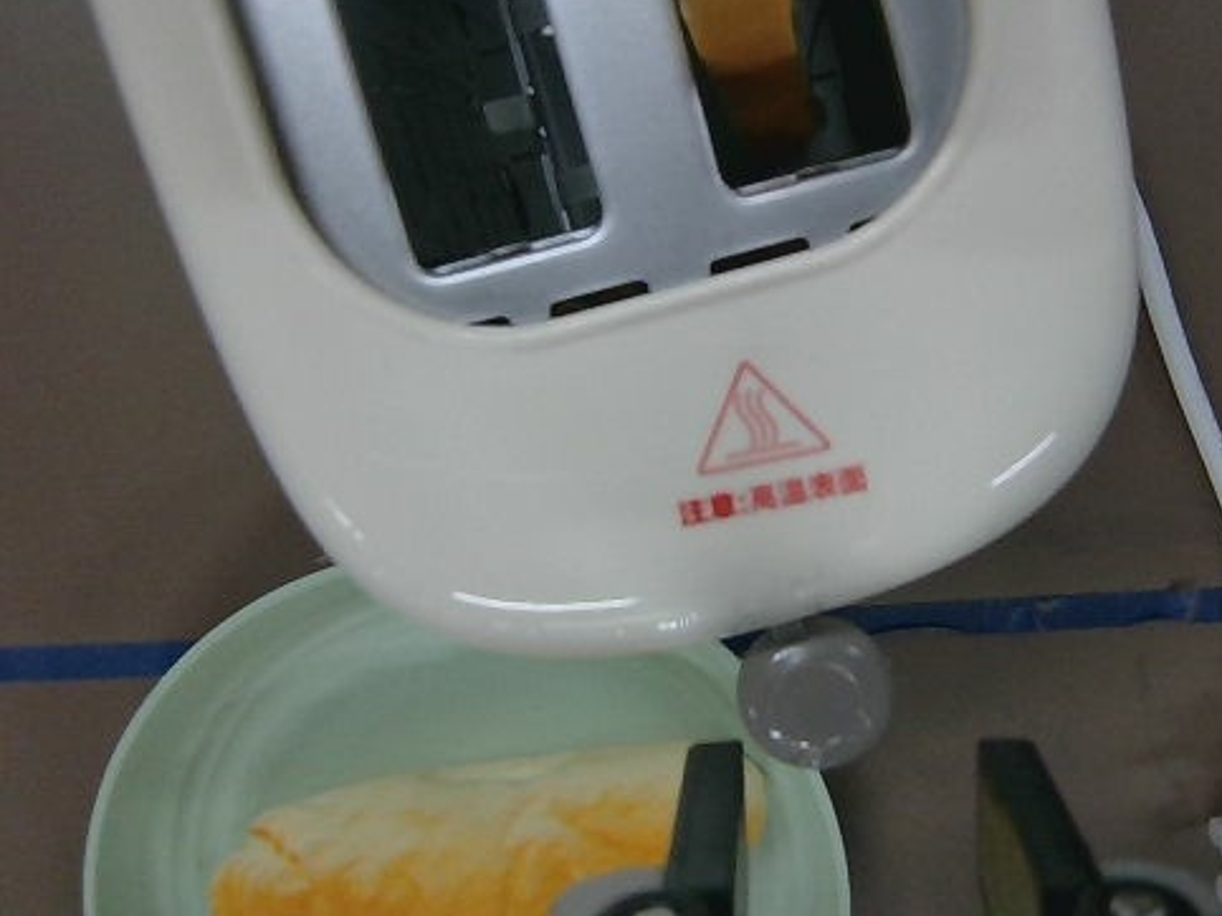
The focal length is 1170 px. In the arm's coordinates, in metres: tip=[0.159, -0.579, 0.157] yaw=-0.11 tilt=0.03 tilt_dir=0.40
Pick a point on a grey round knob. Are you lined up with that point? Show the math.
Grey round knob: pixel (813, 697)
Going straight down, the gripper lands at: (848, 756)
Error right in the image ≈ -0.005 m
Error up in the image ≈ 0.010 m
Image right, in the arm's axes = (cos(yaw), sin(yaw)) = (cos(-0.11), sin(-0.11)) = (0.994, -0.110)
Image up, in the arm's axes = (-sin(yaw), cos(yaw)) = (0.110, 0.994)
Move = error right × image right + error up × image up = -0.005 × (0.994, -0.110) + 0.010 × (0.110, 0.994) = (-0.004, 0.010) m
New position = tip + move = (0.159, -0.579) + (-0.004, 0.010) = (0.155, -0.569) m
Distance to move = √((-0.004)² + 0.010²) = 0.011 m
Lined up (within 0.02 m)? 0.011 < 0.02, so yes
